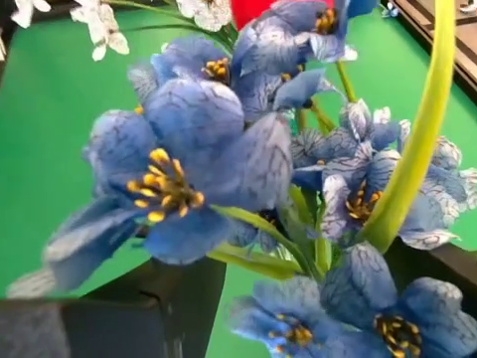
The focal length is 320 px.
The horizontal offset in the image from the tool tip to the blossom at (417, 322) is 2.0 cm right.
